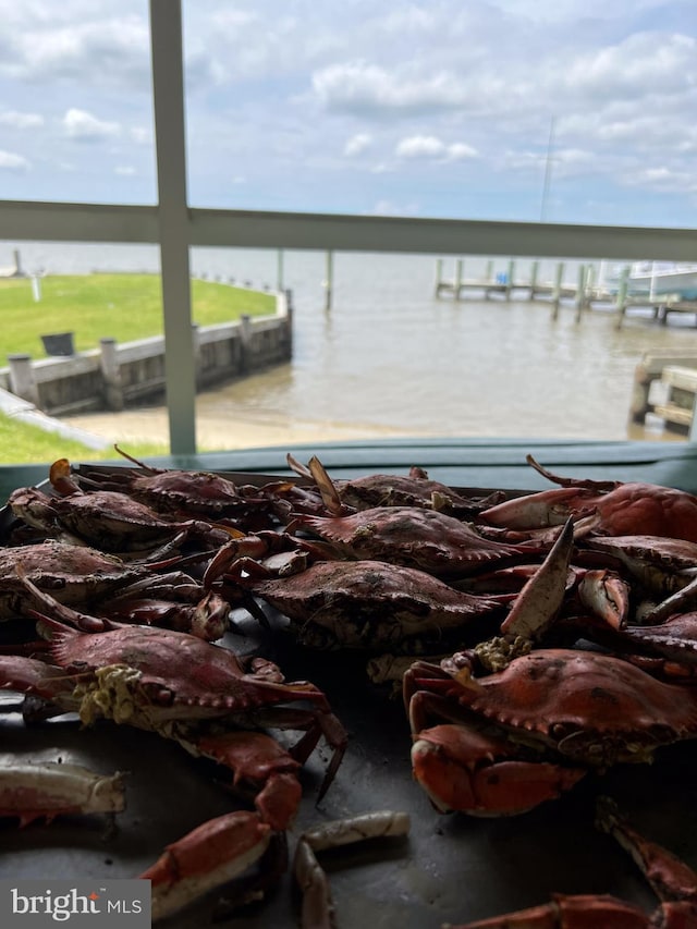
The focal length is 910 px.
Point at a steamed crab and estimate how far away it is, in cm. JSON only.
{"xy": [367, 603], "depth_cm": 47.6}
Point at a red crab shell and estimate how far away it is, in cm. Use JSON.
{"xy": [173, 670], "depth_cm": 45.0}
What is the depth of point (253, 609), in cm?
50.6
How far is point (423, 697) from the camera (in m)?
0.450
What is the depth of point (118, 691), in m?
0.445
